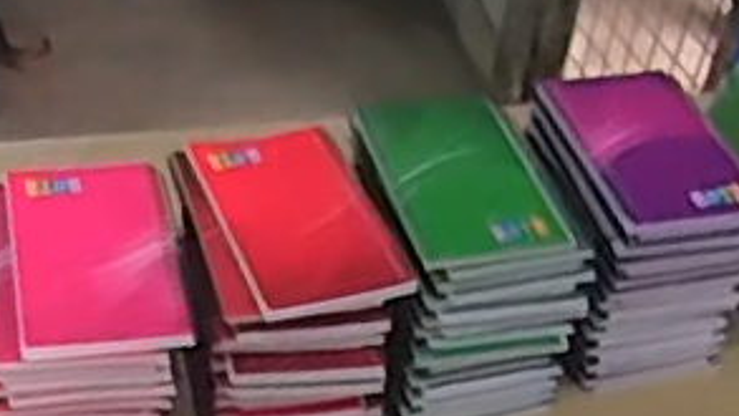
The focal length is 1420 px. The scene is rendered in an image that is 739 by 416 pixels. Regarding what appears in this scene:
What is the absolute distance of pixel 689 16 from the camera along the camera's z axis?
86.96 inches

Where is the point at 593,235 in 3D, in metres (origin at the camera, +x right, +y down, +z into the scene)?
(0.122, 0.015, 0.800)

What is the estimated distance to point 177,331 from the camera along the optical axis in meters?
0.685

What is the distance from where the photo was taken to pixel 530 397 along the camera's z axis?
838 mm

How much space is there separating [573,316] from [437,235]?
0.097 m

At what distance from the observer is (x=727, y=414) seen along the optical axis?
783 mm

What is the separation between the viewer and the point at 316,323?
73.1 cm

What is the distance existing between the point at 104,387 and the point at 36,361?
0.139 feet

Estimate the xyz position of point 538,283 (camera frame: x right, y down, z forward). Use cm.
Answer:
(8.9, 4.0, 77.1)

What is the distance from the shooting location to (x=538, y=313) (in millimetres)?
787

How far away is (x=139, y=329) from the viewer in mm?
682

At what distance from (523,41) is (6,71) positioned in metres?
1.020

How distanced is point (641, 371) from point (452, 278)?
19.0 centimetres

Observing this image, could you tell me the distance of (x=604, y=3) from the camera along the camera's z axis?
96.04 inches

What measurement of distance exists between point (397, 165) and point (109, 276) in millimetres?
179

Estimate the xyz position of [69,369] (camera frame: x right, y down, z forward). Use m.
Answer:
(-0.147, 0.080, 0.685)

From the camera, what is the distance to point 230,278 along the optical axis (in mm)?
728

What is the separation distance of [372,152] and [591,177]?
123 millimetres
